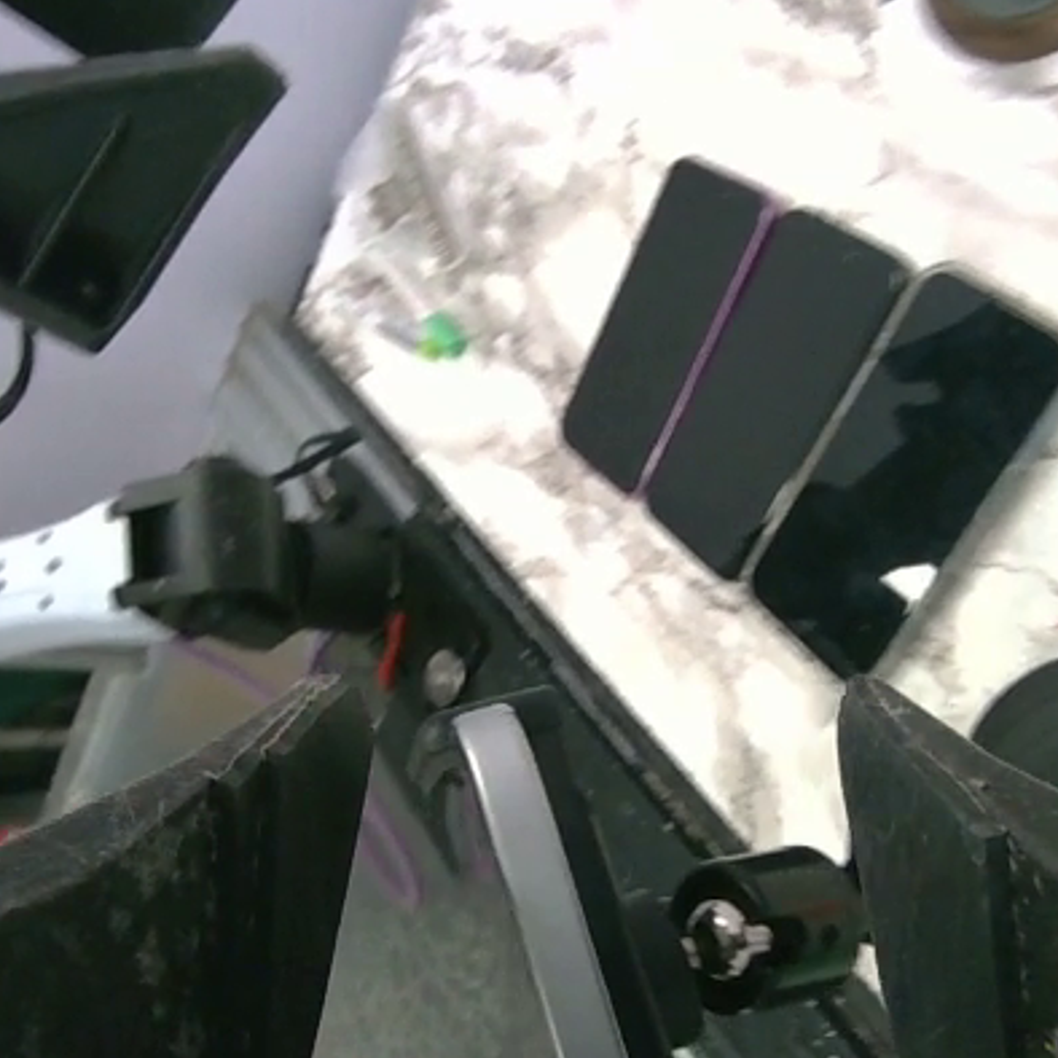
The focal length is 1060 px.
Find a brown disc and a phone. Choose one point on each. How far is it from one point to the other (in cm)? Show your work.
Brown disc: at (1035, 33), depth ≈ 36.6 cm
Phone: at (704, 226), depth ≈ 46.1 cm
Difference across the image ≈ 11.7 cm
Depth difference = 46.1 − 36.6 = 9.5 cm
Total distance = √(difference across the image² + depth difference²) = √(11.7² + 9.5²) = 15.1 cm
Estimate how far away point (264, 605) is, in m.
0.526
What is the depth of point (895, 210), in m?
0.405
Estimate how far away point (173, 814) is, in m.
0.092
